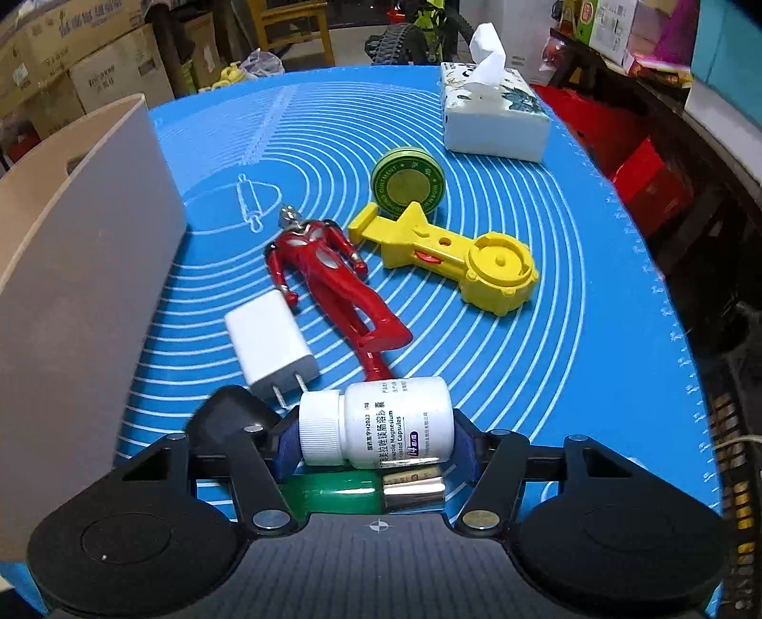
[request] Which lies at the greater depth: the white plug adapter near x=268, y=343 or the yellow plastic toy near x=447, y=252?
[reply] I think the yellow plastic toy.
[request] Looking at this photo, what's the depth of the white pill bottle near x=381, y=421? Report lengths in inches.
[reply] 4.7 inches.
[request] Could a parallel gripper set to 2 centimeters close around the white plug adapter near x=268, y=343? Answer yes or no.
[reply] No.
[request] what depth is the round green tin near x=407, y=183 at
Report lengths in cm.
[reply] 21.0 centimeters from the camera.
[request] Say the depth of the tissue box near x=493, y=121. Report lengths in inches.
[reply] Maybe 9.5 inches.
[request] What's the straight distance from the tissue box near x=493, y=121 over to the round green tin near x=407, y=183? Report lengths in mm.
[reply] Just about 112 millimeters.
